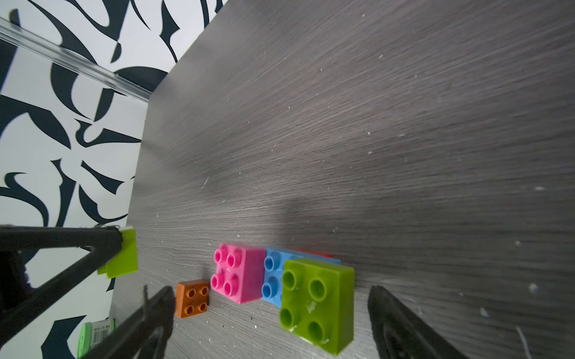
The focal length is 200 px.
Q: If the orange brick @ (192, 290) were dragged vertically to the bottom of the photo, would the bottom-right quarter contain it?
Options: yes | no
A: no
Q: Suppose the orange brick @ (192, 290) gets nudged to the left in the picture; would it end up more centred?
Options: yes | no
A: no
